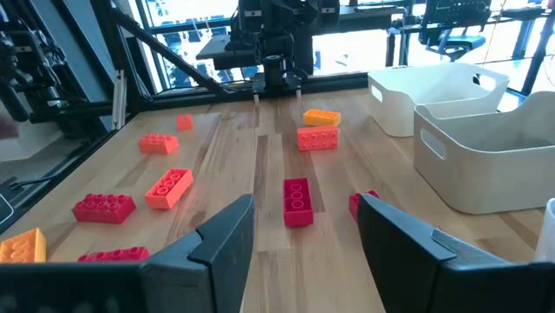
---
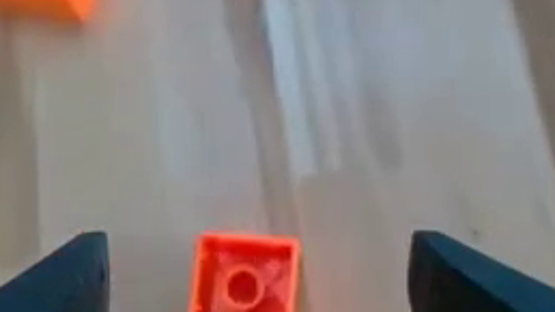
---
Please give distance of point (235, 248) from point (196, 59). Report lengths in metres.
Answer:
0.08
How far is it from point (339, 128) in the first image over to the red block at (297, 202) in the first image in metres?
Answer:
0.24
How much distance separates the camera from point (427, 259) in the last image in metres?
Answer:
0.10
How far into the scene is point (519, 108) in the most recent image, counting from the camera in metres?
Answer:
0.25
